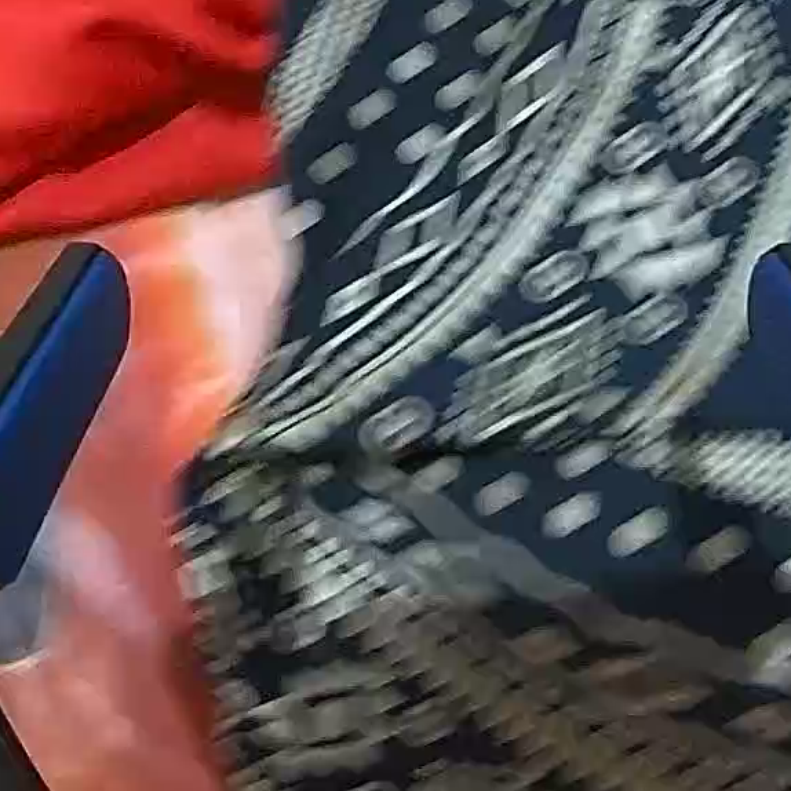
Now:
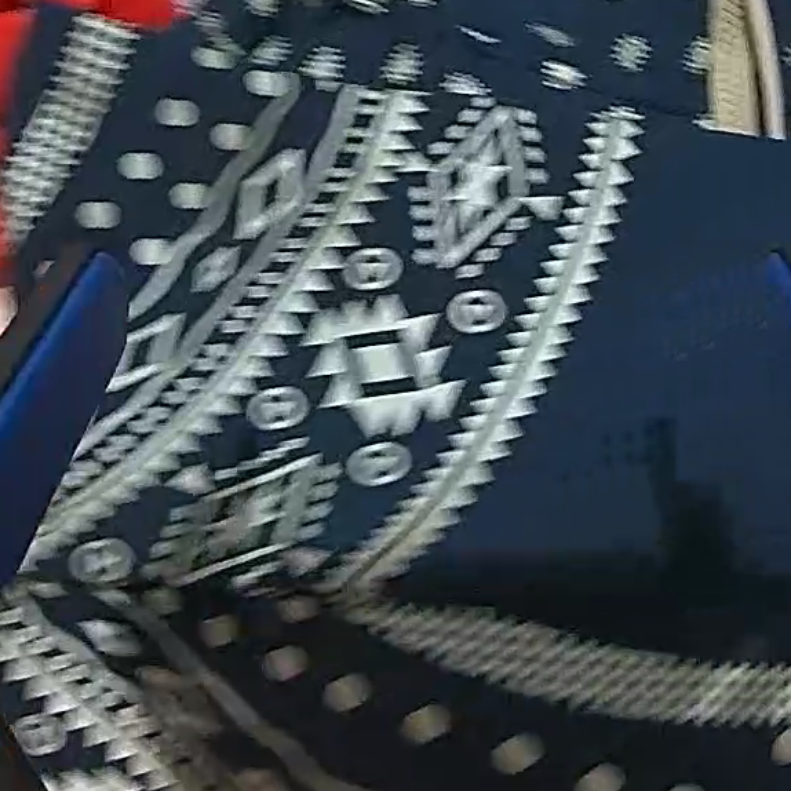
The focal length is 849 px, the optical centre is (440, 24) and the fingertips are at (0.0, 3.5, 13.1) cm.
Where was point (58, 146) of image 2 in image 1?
[332, 50]
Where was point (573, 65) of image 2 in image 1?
out of view
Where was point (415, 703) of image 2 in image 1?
[703, 534]
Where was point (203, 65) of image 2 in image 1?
out of view
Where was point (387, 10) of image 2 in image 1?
out of view
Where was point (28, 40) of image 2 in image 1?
out of view
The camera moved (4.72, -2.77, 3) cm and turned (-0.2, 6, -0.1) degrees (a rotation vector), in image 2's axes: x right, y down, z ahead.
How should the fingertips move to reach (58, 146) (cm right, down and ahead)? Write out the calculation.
In image 1: (332, 50)
Lens distortion: too large to triangulate
Depth by eye ~ 21.8 cm
Right of the camera ~ -10.6 cm
Down from the camera ~ 3.4 cm
Offset = (right, down, depth) - fingertips = (-10.6, 3.4, 21.8) - (0.0, 3.5, 13.1) = (-10.6, -0.1, 8.7) cm
Would closing now pinch that exact spot? no
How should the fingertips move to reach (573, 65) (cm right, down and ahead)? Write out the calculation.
In image 1: out of view, so can't triangulate
Depth by eye ~ 25.1 cm
Right of the camera = (x - centre x) * depth / focal length = (573 - 440) * 25.1 / 849 = 3.9 cm
Down from the camera = (y - centre y) * depth / focal length = (65 - 24) * 25.1 / 849 = 1.2 cm
Offset = (right, down, depth) - fingertips = (3.9, 1.2, 25.1) - (0.0, 3.5, 13.1) = (3.9, -2.3, 12.0) cm
Would closing now pinch that exact spot? no
